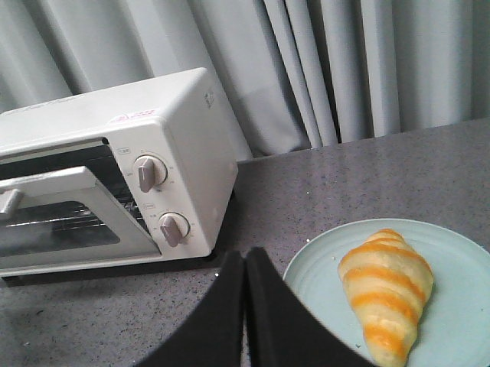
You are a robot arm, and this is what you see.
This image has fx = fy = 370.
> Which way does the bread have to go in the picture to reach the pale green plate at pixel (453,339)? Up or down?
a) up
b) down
b
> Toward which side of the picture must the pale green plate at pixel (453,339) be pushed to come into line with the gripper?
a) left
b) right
a
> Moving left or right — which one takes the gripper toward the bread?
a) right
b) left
a
